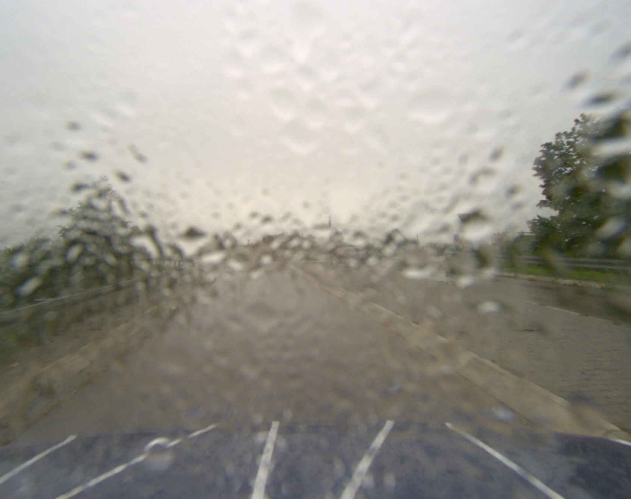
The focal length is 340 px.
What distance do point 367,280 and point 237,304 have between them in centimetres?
571

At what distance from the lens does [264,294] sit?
38.3ft

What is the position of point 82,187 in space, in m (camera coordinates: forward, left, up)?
(20.90, 15.62, 4.12)

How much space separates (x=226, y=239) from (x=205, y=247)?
4826 mm

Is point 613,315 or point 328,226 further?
point 328,226

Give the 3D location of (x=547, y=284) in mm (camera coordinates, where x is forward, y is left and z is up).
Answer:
(13929, -8566, -1330)

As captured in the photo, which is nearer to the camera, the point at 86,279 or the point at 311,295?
the point at 311,295

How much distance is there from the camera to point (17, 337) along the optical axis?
395 cm

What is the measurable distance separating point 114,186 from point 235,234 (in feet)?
167

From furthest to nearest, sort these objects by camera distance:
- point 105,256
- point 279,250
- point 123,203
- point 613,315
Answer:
point 279,250 → point 123,203 → point 105,256 → point 613,315

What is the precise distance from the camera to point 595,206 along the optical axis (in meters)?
21.2

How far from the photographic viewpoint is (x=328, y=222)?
78.5 feet

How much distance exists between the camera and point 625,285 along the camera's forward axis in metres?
12.2

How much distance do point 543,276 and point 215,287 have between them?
13.7 meters

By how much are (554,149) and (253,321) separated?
31.9 metres

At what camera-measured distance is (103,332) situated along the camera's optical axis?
614 centimetres

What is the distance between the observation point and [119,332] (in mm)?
6205

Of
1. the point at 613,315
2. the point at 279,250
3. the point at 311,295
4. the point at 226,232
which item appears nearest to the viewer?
the point at 311,295

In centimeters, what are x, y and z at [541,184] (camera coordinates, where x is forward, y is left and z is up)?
(3166, -1898, 550)

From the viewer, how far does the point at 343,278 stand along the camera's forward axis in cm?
1453

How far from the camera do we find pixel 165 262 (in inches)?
999

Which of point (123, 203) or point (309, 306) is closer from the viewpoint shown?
point (309, 306)

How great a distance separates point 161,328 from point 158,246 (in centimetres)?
6119
